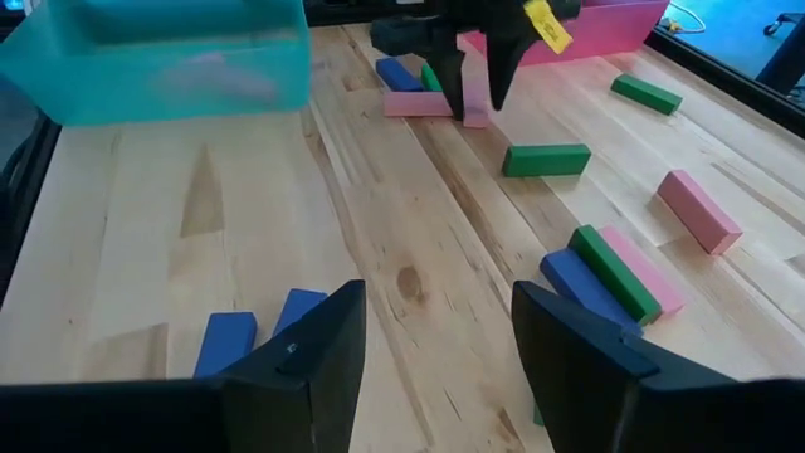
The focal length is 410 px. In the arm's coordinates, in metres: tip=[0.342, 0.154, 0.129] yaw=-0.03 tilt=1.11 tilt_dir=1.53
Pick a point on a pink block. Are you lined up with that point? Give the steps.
Pink block: at (717, 232)
Going straight down, the gripper lands at: (424, 446)
Error right in the image ~ 0.226 m
Error up in the image ~ 0.147 m
Image right, in the arm's axes = (cos(yaw), sin(yaw)) = (cos(-0.03), sin(-0.03)) = (1.000, -0.030)
Image up, in the arm's axes = (-sin(yaw), cos(yaw)) = (0.030, 1.000)
Move = error right * image right + error up * image up = 0.226 * (1.000, -0.030) + 0.147 * (0.030, 1.000) = (0.230, 0.140) m
New position = tip + move = (0.342, 0.154) + (0.230, 0.140) = (0.572, 0.294) m
Length of the move = sqrt(0.230**2 + 0.140**2) = 0.269 m
Lined up (within 0.02 m)? 0.269 >= 0.02, so no
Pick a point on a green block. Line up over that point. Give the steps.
Green block: at (588, 244)
Going straight down, the gripper lands at: (424, 446)
Error right in the image ~ 0.115 m
Error up in the image ~ 0.125 m
Image right, in the arm's axes = (cos(yaw), sin(yaw)) = (cos(-0.03), sin(-0.03)) = (1.000, -0.030)
Image up, in the arm's axes = (-sin(yaw), cos(yaw)) = (0.030, 1.000)
Move = error right * image right + error up * image up = 0.115 * (1.000, -0.030) + 0.125 * (0.030, 1.000) = (0.119, 0.122) m
New position = tip + move = (0.342, 0.154) + (0.119, 0.122) = (0.461, 0.276) m
Length of the move = sqrt(0.119**2 + 0.122**2) = 0.170 m
Lined up before the move (within 0.02 m)? 0.170 >= 0.02, so no
